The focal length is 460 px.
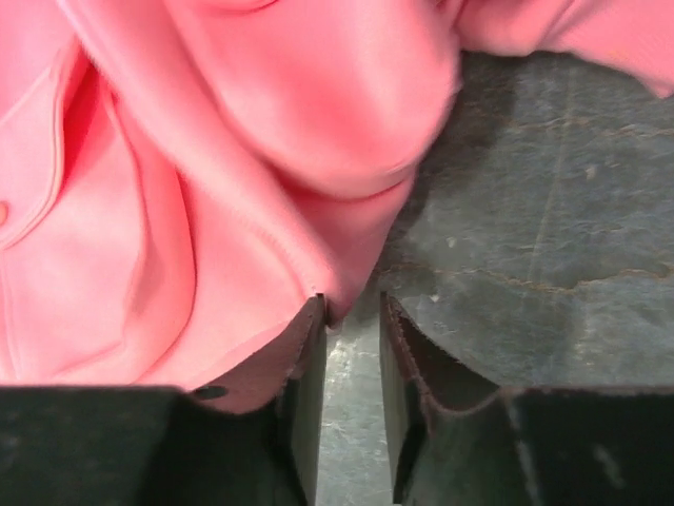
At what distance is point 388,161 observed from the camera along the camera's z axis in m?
0.15

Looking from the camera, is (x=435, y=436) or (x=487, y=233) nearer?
(x=435, y=436)

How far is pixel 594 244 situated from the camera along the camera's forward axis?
162 millimetres

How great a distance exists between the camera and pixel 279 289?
19.9 cm

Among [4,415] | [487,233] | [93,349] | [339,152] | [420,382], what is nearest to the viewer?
[4,415]

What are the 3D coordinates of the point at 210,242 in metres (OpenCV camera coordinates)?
(-0.059, -0.005, 0.217)

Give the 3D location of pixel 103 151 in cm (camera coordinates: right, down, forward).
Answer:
(-12.1, -5.3, 24.1)

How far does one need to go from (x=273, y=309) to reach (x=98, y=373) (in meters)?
0.11

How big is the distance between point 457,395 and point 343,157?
0.327ft

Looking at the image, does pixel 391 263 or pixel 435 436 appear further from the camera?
pixel 391 263

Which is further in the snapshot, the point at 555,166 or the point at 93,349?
the point at 93,349

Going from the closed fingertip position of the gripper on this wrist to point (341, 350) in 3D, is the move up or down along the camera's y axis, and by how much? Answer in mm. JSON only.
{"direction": "down", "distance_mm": 26}

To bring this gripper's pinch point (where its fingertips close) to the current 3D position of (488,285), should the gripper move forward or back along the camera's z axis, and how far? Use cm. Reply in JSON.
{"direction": "forward", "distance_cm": 2.8}

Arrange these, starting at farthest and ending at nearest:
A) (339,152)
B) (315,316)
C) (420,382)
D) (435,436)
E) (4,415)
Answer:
1. (339,152)
2. (315,316)
3. (420,382)
4. (435,436)
5. (4,415)

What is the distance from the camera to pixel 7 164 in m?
0.28

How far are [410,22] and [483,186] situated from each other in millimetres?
70

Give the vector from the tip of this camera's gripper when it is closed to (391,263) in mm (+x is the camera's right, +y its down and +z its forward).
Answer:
(18, -13, 45)

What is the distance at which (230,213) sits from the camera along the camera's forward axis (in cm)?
21.0

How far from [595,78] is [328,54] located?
0.10m

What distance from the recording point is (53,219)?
26.2 centimetres

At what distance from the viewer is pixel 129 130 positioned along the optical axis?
229mm

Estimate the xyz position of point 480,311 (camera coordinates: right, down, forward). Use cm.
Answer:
(5.7, 2.3, 17.8)

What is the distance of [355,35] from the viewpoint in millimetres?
144

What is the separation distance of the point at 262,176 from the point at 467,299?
0.304 feet

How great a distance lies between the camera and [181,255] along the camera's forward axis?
22.0cm

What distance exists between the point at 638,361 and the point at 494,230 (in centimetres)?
6.9

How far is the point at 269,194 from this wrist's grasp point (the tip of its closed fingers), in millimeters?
48
